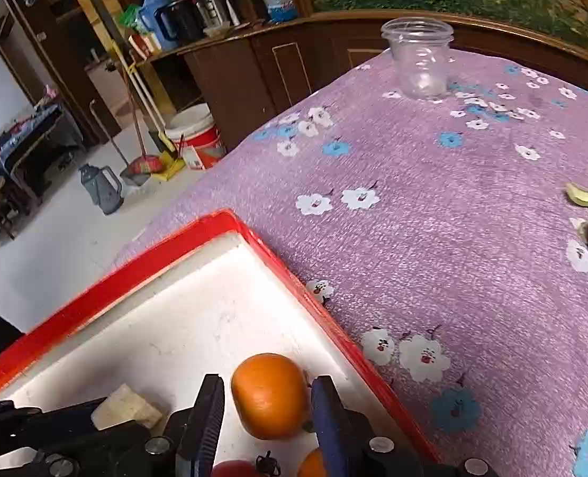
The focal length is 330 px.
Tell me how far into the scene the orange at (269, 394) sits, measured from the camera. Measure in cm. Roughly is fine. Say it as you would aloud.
Eleven centimetres
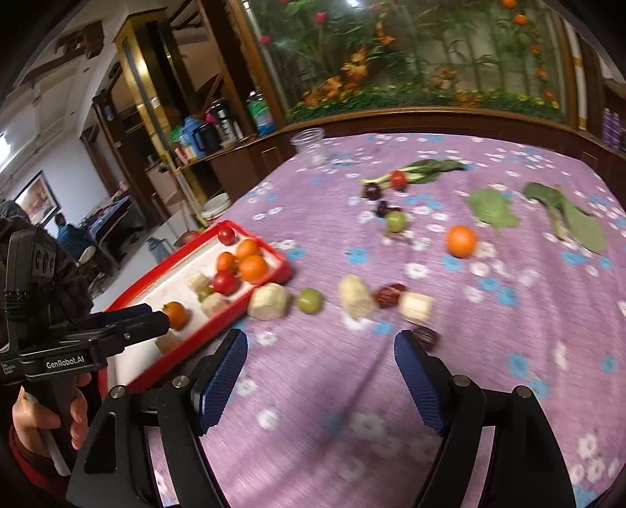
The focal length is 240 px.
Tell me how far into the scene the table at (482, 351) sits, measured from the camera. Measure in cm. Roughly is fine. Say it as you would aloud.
Sixteen centimetres
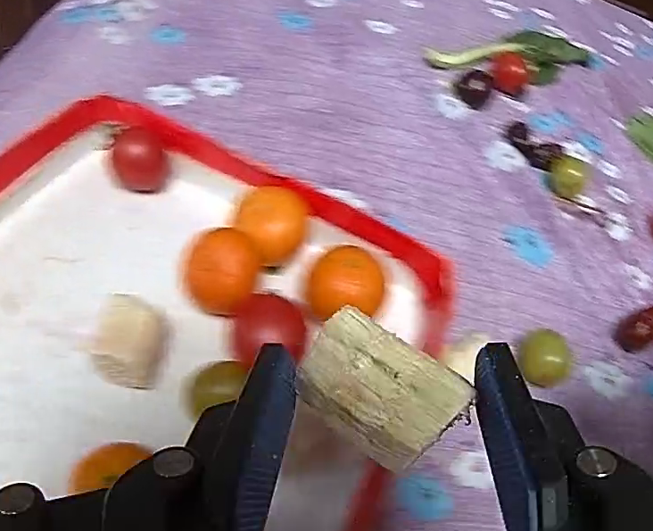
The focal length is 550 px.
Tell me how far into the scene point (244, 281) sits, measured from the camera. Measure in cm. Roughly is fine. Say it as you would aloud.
Twenty-one centimetres
